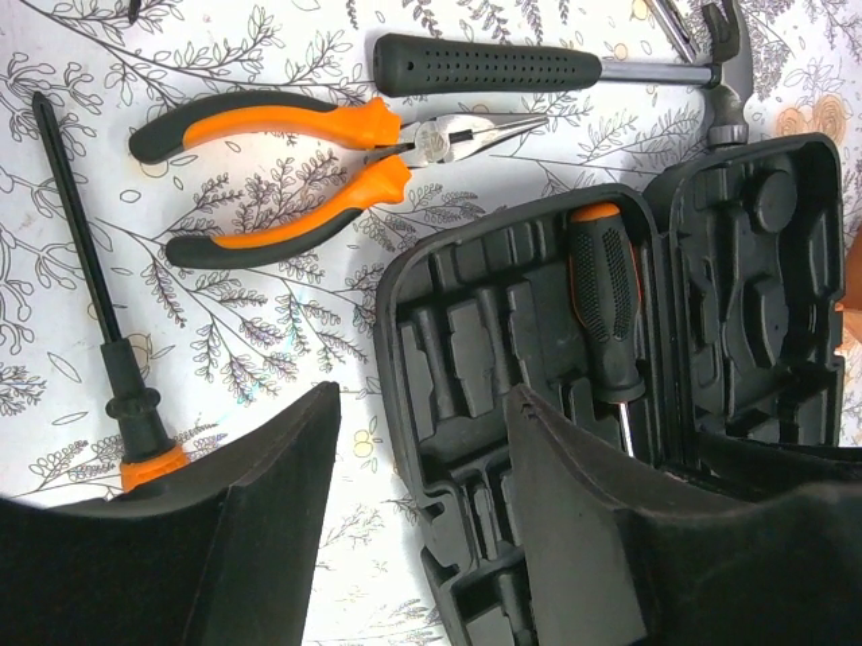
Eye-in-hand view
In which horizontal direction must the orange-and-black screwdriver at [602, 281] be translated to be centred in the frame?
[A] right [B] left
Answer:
[B] left
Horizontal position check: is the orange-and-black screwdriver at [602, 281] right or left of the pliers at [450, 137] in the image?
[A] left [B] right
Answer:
[B] right
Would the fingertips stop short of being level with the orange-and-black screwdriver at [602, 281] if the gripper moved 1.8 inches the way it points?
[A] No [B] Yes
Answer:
[B] Yes
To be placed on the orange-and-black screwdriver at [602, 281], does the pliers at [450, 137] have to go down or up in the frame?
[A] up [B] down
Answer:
[B] down
